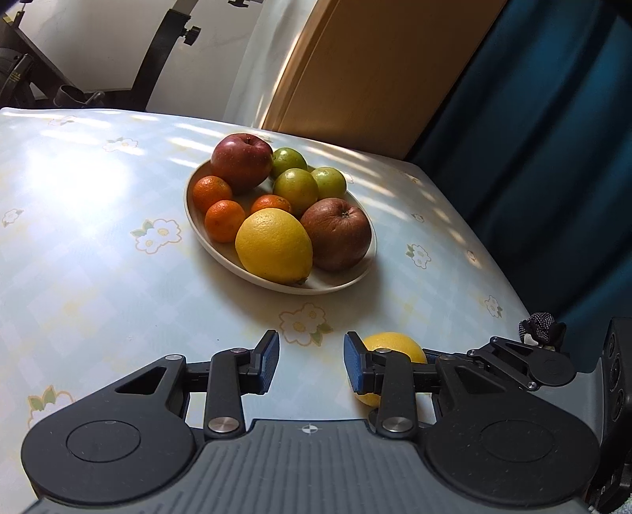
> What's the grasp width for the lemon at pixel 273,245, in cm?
6cm.
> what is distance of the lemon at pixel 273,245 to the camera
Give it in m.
0.21m.
